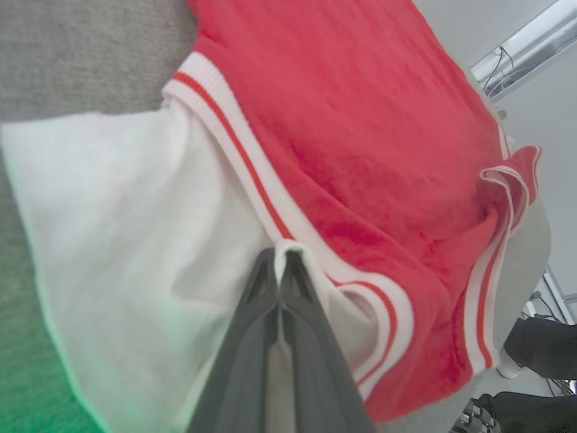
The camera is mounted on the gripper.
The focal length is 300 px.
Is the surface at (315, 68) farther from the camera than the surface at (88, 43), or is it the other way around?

surface at (315, 68)

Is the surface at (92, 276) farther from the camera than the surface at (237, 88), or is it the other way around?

surface at (237, 88)

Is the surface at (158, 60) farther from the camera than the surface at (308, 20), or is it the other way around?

surface at (308, 20)

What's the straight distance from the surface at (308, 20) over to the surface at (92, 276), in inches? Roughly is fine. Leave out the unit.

6

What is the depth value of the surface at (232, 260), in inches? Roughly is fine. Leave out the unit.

3

